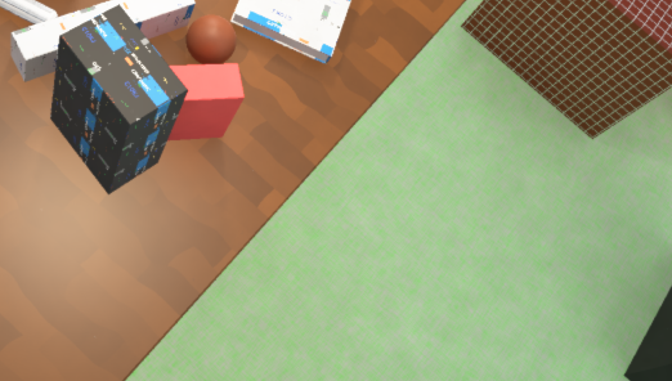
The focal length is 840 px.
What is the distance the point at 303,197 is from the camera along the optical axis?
188.3 centimetres

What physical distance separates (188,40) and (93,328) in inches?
12.22

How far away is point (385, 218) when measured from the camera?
1938 mm

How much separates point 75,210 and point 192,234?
116 millimetres

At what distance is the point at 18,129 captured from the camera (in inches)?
31.72

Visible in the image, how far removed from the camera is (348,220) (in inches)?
74.88

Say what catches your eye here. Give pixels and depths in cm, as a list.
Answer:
- box [142, 7]: 84.8 cm
- ball [211, 40]: 86.0 cm

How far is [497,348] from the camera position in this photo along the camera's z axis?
6.297ft

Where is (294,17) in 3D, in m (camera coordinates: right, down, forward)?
(-0.047, -0.195, 0.943)

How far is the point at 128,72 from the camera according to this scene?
688 mm

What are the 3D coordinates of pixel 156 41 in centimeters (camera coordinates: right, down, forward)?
(-19.4, -16.0, 89.3)

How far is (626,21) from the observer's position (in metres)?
1.91

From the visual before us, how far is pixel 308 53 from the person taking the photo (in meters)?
0.95
